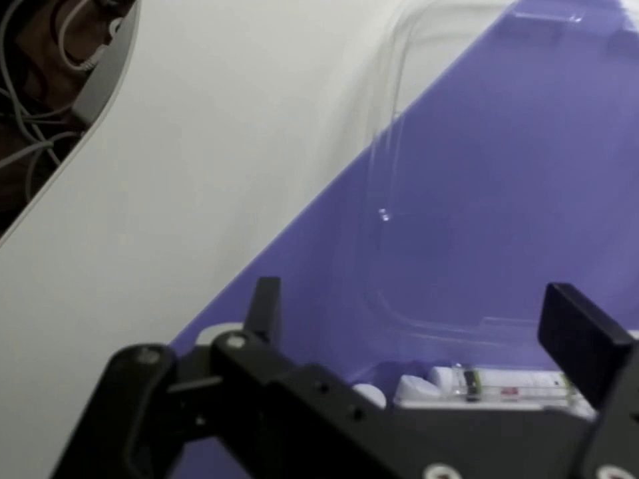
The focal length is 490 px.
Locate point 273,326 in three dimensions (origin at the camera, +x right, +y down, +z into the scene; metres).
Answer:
(-0.012, 0.023, 0.130)

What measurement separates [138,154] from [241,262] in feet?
0.21

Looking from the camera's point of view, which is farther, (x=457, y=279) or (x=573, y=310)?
(x=457, y=279)

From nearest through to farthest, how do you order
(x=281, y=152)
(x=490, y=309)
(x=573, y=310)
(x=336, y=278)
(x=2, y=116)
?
(x=573, y=310) < (x=281, y=152) < (x=336, y=278) < (x=490, y=309) < (x=2, y=116)

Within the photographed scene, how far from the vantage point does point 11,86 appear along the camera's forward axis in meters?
0.83

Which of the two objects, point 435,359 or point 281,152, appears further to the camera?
point 435,359

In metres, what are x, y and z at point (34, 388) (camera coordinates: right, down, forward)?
(-0.142, 0.074, 0.244)

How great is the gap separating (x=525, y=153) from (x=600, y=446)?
0.547ft

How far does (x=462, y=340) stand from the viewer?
0.26m

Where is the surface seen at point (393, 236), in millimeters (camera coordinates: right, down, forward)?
(35, -1, 229)

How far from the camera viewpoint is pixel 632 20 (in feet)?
0.65

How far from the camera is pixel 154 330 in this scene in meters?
0.24

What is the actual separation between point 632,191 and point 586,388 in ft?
0.47

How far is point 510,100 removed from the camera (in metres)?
0.21

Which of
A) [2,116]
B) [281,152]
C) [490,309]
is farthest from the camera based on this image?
[2,116]

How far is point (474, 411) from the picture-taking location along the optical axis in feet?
0.32

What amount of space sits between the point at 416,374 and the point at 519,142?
0.441 ft

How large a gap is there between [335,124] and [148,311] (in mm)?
124

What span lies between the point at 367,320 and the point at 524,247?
86mm

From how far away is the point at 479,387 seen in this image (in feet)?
0.84

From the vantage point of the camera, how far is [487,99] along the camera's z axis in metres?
0.20

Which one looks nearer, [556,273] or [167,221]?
[167,221]

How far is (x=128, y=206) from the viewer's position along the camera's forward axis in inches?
8.17
